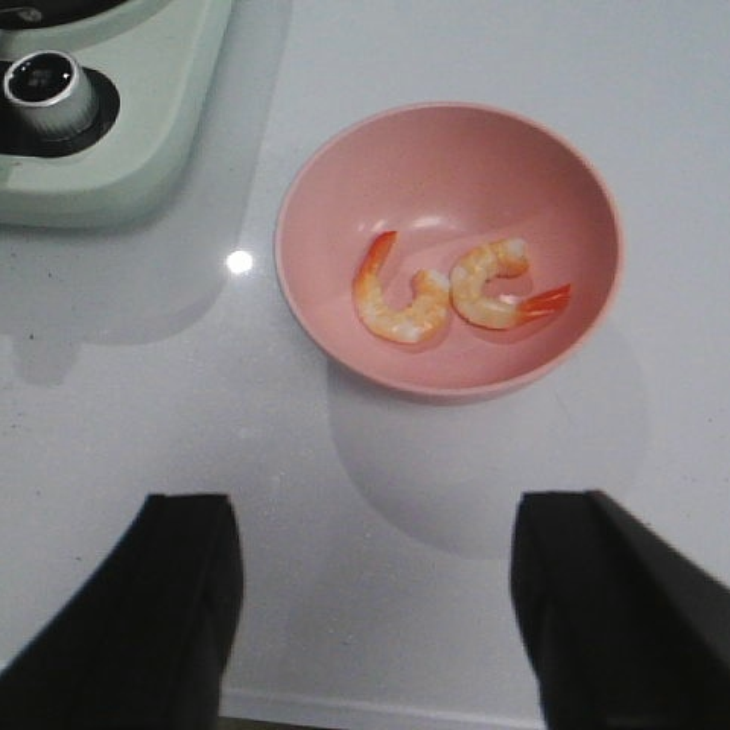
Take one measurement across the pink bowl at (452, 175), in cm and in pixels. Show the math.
True size ≈ 13.2 cm
Edge pixels: (298, 174), (596, 323)
Apparent size = √((596 − 298)² + (323 − 174)²) = 333 px
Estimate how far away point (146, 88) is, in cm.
33.0
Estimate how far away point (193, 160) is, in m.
0.389
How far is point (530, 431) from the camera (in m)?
0.321
